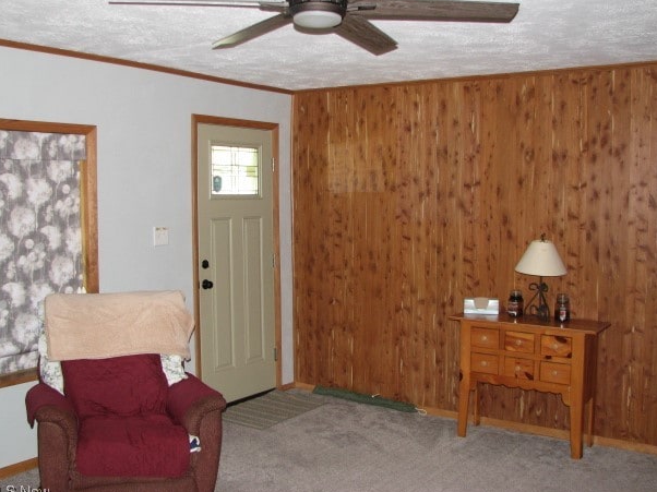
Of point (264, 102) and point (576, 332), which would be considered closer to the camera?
point (576, 332)

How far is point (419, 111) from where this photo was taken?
16.5 ft

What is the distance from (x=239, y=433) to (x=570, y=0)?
3.17m

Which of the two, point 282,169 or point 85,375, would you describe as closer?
point 85,375

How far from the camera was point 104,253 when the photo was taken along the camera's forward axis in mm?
4328

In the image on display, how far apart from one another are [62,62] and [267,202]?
6.21ft

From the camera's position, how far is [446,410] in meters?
5.04

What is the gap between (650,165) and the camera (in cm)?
426

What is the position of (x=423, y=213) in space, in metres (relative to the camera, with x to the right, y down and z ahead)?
(0.66, -0.22, 5.04)

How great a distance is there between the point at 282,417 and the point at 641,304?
2402 mm

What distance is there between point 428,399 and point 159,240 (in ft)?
7.00

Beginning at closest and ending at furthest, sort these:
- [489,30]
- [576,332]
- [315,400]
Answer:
1. [489,30]
2. [576,332]
3. [315,400]

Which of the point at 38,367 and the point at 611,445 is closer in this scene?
the point at 38,367

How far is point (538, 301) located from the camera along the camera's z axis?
4.65 meters

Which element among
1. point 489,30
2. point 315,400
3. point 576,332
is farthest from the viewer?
point 315,400

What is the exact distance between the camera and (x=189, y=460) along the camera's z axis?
3301mm

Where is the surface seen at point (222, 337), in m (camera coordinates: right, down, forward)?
(-0.75, 0.65, 5.18)

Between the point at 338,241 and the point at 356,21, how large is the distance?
310cm

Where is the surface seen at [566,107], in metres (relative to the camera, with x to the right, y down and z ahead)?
(1.46, -0.85, 4.50)

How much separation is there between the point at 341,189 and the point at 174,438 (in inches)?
102

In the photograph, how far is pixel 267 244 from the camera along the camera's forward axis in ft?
18.1

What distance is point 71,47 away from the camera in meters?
3.93

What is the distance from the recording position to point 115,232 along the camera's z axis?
14.4 ft
